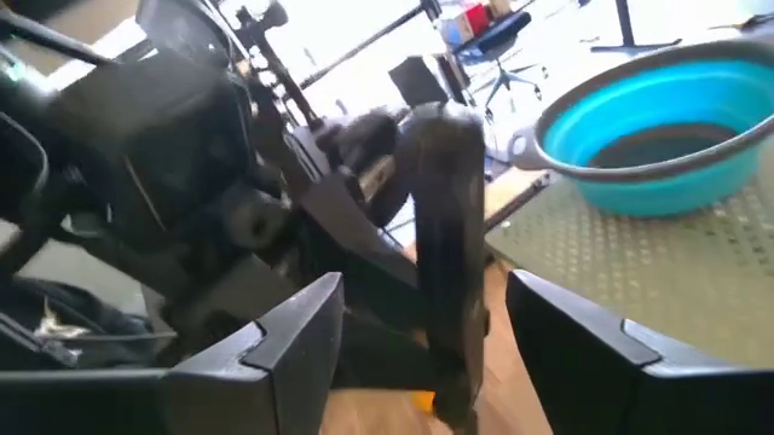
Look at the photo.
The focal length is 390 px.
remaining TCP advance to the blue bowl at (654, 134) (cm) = 31.5
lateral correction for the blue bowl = right
